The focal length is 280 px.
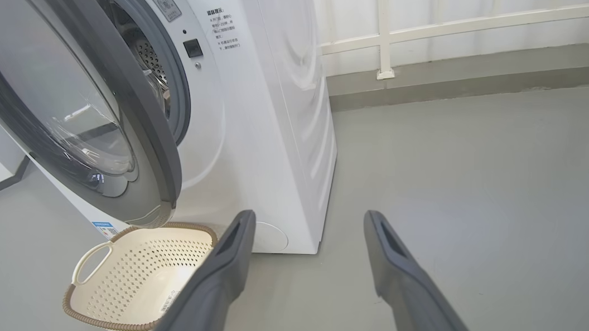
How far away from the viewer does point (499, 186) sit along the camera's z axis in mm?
607

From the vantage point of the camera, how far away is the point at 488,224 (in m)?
0.540

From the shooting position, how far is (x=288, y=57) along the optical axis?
447mm

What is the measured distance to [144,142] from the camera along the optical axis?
0.304 m

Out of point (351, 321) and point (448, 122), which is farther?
point (448, 122)

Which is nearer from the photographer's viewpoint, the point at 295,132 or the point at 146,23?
the point at 146,23

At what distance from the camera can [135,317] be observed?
1.891 ft

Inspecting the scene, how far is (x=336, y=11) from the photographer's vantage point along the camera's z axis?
3.365 feet

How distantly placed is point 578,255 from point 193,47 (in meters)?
0.706

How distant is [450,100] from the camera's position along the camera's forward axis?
949mm

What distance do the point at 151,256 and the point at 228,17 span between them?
0.570 metres

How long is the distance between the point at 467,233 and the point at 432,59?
0.837 metres

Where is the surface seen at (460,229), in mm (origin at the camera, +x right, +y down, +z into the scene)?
(340, 131, 548)

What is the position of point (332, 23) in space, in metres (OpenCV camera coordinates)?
(0.145, -0.542, 1.051)

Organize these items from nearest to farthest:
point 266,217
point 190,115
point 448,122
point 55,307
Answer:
point 190,115
point 266,217
point 55,307
point 448,122

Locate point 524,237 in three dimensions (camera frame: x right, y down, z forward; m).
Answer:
(0.437, 0.136, 0.499)

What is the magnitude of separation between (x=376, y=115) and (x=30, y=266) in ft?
3.944

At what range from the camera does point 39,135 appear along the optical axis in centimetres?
48.3

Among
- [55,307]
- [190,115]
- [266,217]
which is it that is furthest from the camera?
[55,307]

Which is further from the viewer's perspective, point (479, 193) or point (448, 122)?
point (448, 122)

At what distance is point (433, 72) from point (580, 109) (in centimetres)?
45.1

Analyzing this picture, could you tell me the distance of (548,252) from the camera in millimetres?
463

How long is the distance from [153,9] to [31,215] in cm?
114.1
